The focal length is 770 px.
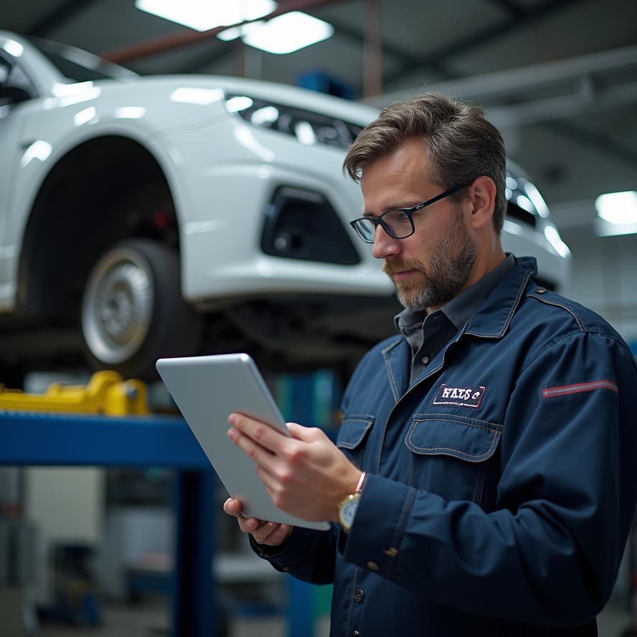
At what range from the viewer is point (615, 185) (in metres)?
10.6

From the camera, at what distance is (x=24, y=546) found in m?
5.18

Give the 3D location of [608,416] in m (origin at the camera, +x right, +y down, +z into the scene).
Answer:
(0.34, 0.12, 0.91)

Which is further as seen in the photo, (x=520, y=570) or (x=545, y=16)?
(x=545, y=16)

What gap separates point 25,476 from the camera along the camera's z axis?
7871mm

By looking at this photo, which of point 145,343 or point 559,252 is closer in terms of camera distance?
point 145,343

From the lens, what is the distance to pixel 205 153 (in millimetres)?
2168

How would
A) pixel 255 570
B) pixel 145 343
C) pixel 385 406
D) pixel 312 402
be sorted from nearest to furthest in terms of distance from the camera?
pixel 385 406 < pixel 145 343 < pixel 312 402 < pixel 255 570

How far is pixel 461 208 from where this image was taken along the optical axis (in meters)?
1.16

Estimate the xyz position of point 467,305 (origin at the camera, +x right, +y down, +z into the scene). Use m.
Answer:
(0.23, -0.02, 1.18)

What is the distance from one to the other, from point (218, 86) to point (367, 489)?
1.66 m

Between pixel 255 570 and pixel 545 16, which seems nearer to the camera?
pixel 255 570

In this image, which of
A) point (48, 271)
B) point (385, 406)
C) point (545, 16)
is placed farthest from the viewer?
point (545, 16)

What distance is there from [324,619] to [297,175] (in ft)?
11.0

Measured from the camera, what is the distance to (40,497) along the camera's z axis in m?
7.88

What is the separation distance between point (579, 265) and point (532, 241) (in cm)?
1044

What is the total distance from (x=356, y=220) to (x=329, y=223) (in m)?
0.93

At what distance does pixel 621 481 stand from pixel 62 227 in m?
2.21

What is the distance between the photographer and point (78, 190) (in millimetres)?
2656

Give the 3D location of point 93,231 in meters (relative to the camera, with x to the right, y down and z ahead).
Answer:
(-0.83, -0.32, 2.81)

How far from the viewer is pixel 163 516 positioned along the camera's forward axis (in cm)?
748

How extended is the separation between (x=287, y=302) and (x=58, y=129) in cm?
99

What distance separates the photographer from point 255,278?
2.12 metres
